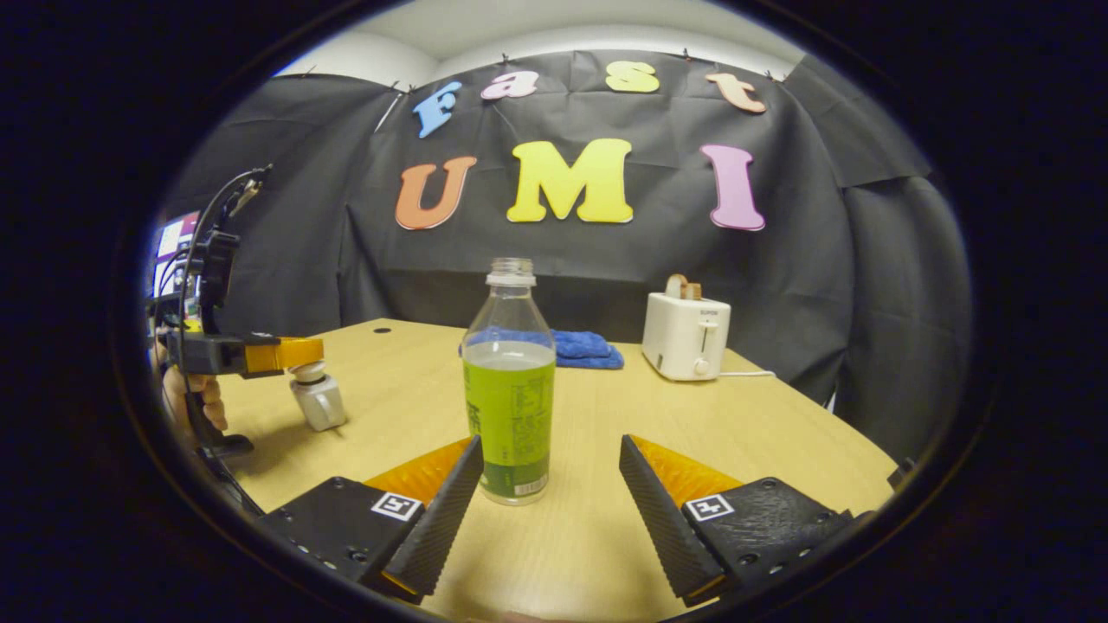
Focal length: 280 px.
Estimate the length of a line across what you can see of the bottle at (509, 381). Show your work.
Physical span: about 5.5 cm
Edges: (464, 381), (552, 381)
Apparent span = 552 - 464 = 88 px
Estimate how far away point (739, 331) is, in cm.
61.1
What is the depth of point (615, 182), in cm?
65.2
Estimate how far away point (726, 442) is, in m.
0.248
